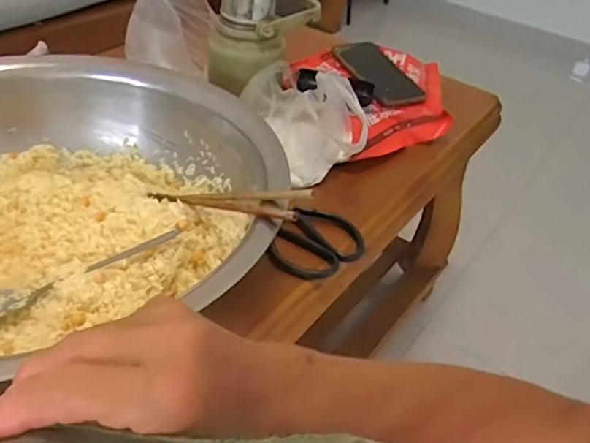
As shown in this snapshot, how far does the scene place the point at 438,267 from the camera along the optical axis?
3.575ft

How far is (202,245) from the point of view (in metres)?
0.49

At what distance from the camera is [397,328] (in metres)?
1.19

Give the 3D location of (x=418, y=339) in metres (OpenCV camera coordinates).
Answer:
(0.251, 0.241, 1.146)

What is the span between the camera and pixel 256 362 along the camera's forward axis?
0.24m

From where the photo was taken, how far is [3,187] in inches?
21.32

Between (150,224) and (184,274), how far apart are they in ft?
0.18

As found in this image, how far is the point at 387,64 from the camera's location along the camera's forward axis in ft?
2.73

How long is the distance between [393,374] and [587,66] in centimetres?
202.3

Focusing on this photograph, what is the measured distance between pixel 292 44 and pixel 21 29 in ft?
1.88

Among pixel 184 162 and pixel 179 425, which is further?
pixel 184 162

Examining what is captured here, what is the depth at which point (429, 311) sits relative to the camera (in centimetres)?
114.9

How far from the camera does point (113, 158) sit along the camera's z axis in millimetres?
633

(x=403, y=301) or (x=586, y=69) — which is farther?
(x=586, y=69)

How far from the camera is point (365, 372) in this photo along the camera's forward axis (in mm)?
270

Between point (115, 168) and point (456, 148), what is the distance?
46.0 centimetres

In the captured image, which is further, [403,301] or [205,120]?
[403,301]

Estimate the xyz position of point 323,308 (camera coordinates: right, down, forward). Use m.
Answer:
(0.029, 0.089, 0.575)

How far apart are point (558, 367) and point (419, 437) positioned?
87.7 centimetres

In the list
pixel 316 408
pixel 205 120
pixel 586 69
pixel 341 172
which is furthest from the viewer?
pixel 586 69

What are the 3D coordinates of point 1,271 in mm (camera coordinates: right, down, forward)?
(-257, 44, 491)

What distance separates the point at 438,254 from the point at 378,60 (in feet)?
1.39

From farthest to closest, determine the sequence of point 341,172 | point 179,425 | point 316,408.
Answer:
point 341,172 → point 316,408 → point 179,425
